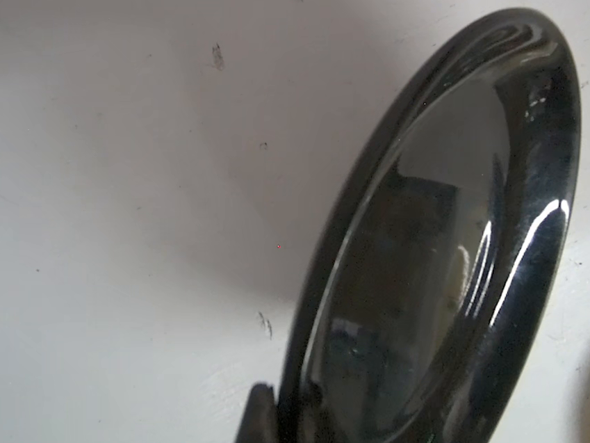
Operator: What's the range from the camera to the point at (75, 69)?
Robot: 16.1cm.
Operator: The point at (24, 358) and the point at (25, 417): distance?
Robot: 2.3cm.
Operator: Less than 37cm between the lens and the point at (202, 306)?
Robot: Yes.
